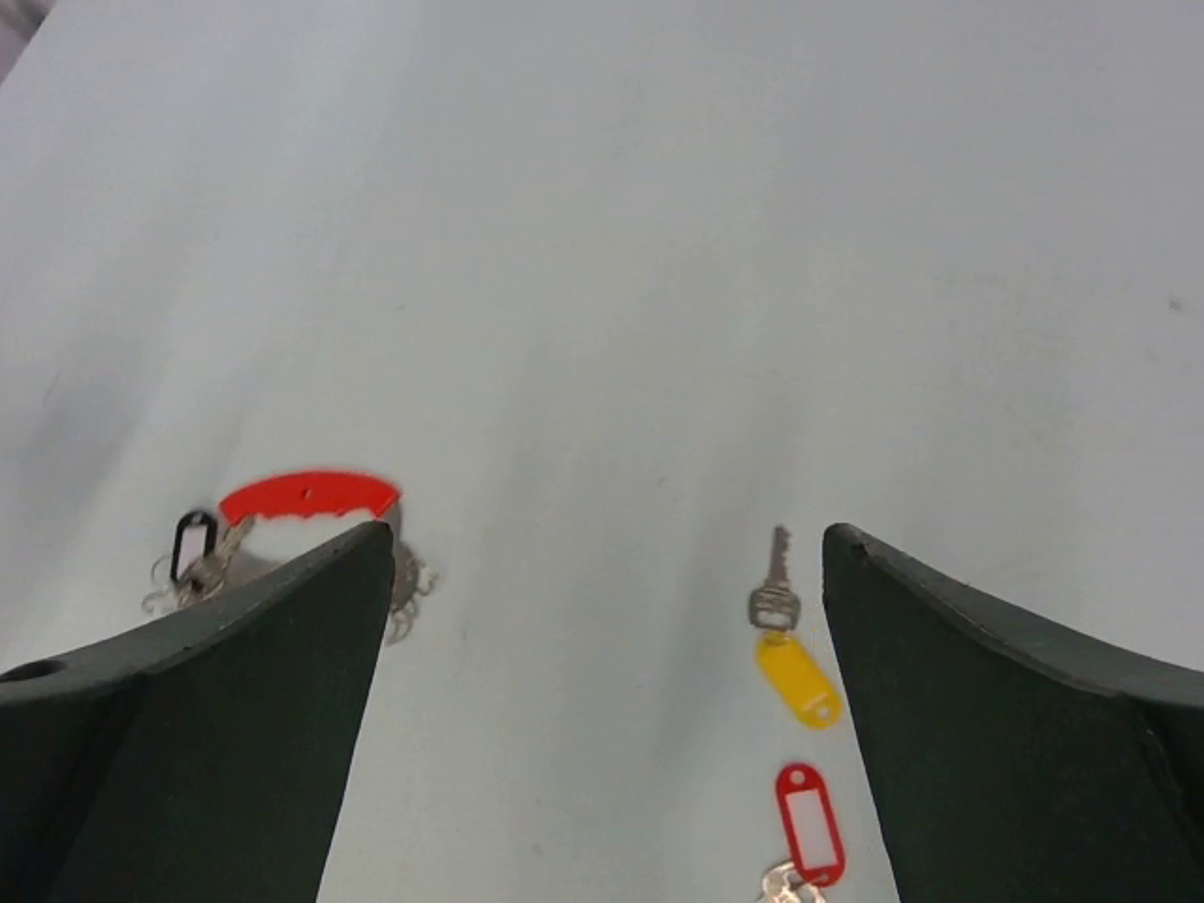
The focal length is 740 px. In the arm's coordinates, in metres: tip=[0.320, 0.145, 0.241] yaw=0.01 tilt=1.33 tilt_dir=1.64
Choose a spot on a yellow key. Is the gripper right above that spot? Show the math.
Yellow key: at (804, 687)
Going straight down, the gripper lands at: (713, 688)
Gap right in the image ≈ 0.042 m
Gap up in the image ≈ -0.001 m
Image right, in the arm's axes = (cos(yaw), sin(yaw)) = (cos(0.01), sin(0.01)) = (1.000, 0.010)
Image up, in the arm's axes = (-sin(yaw), cos(yaw)) = (-0.010, 1.000)
Move = gap right × image right + gap up × image up = 0.042 × (1.000, 0.010) + (-0.001) × (-0.010, 1.000) = (0.042, -0.001) m
Target = tip + move = (0.320, 0.145) + (0.042, -0.001) = (0.362, 0.144) m
Length of the move = √(0.042² + (-0.001)²) = 0.042 m
Lined up (within 0.02 m)? 0.042 ≥ 0.02, so no
